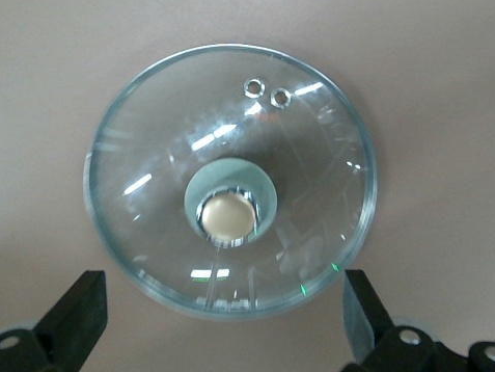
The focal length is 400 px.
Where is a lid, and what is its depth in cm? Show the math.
Location: (155, 185)
Endpoints: (118, 263), (347, 98)
Size in pixels = √((347 - 118)² + (263 - 98)²) = 282 px
Actual size ≈ 23.8 cm
Depth = focal length × actual size / size in pixels = 400 × 23.8 / 282 = 33.8 cm
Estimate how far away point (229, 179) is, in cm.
28.7
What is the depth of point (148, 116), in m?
0.32
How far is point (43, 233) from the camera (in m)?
0.34
